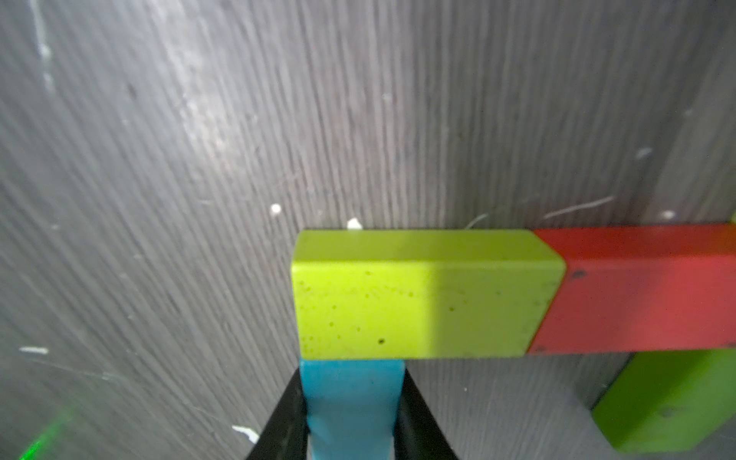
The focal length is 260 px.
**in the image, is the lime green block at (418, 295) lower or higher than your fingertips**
Higher

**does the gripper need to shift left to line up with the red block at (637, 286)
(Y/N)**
N

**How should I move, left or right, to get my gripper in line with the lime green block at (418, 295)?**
Right

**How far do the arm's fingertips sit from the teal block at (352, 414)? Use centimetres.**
1.6 centimetres

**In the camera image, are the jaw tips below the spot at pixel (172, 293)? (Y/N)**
Y

